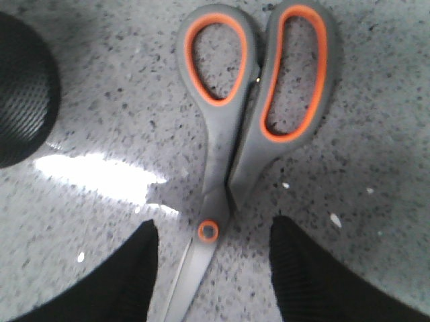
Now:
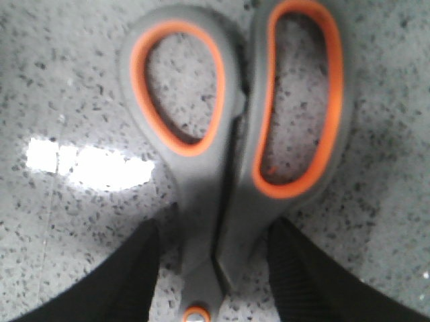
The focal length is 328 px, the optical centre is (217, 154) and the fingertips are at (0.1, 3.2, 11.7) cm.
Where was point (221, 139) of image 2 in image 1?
[239, 96]
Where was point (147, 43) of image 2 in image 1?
[196, 27]
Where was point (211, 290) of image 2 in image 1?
[221, 208]
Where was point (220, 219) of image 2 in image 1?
[233, 156]
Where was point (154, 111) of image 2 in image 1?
[195, 73]
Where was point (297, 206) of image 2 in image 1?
[289, 153]
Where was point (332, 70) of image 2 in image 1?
[319, 55]
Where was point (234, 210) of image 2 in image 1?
[243, 149]
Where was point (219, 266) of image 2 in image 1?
[229, 189]
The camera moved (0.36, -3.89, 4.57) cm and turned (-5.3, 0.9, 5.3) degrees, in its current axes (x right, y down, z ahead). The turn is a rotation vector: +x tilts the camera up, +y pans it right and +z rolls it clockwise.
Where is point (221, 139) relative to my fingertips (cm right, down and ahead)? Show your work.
Match in image 1: (239, 96)
Lens distortion: small
Corrected for the turn = (239, 96) rotated by (5.3, -0.9, -5.3) degrees = (227, 63)
Disparity in y = 63 - 139 = -76 px
Pixels from centre = 63 - 154 = -91 px
Depth = (focal length × move down - pixels from centre × move ahead) / disparity = (328 × (-3.89) - (-91) × 4.57) / (-76) = (-1275.92 - (-415.87)) / (-76) = -860.05 / (-76) = 11.3 cm
Right of the camera = (x - centre x) × depth / focal length = (221 - 217) × 11.3 / 328 = 0.1 cm
Down from the camera = (y - centre y) × depth / focal length = (139 - 154) × 11.3 / 328 = -0.5 cm
Offset = (right, down, depth) - fingertips = (0.1, -0.5, 11.3) - (0.1, 3.2, 11.7) = (0.0, -3.7, -0.4) cm
Between the fingers? no
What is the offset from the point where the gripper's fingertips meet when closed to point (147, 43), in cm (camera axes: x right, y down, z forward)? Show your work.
Match in image 1: (196, 27)
Lens distortion: small
Corrected for the turn = (196, 27) rotated by (5.3, -0.9, -5.3) degrees = (176, -7)
Disparity in y = -7 - 43 = -50 px
Pixels from centre = -7 - 154 = -161 px
Depth = (focal length × move down - pixels from centre × move ahead) / disparity = (328 × (-3.89) - (-161) × 4.57) / (-50) = (-1275.92 - (-735.77)) / (-50) = -540.15 / (-50) = 10.8 cm
Right of the camera = (x - centre x) × depth / focal length = (147 - 217) × 10.8 / 328 = -2.3 cm
Down from the camera = (y - centre y) × depth / focal length = (43 - 154) × 10.8 / 328 = -3.7 cm
Offset = (right, down, depth) - fingertips = (-2.3, -3.7, 10.8) - (0.1, 3.2, 11.7) = (-2.4, -6.9, -0.9) cm
Between the fingers? no
